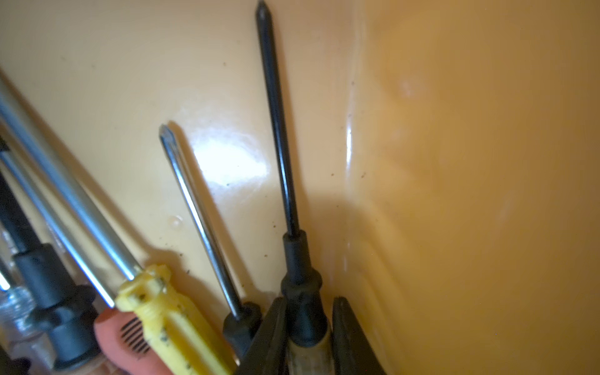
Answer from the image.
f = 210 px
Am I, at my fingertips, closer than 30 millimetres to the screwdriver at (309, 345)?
Yes

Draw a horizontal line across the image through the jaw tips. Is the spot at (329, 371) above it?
No

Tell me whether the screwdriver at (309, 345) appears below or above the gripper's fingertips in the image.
Below

